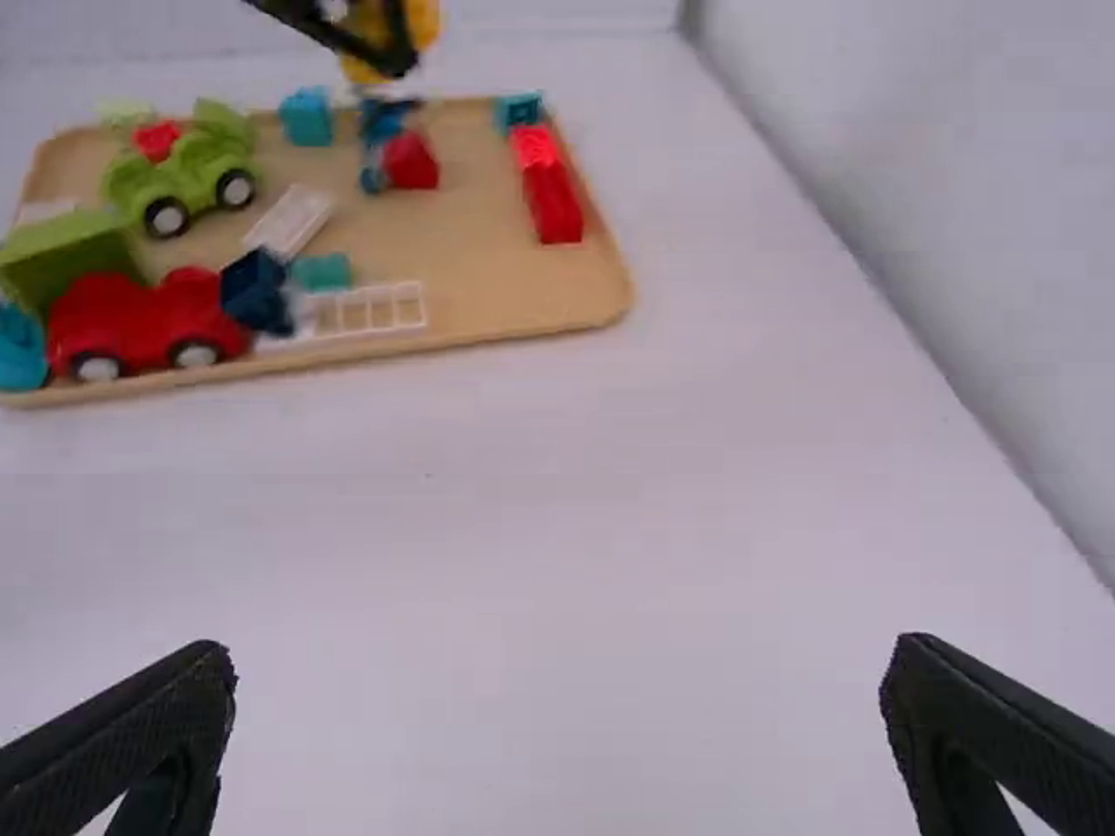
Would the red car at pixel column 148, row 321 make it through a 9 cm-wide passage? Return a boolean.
true
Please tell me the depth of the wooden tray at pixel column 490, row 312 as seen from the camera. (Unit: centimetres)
43.0 cm
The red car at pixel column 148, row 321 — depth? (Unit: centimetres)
36.1 cm
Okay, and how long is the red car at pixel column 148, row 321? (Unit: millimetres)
95 mm
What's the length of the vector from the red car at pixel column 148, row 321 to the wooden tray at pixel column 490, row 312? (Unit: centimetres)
18.9 cm
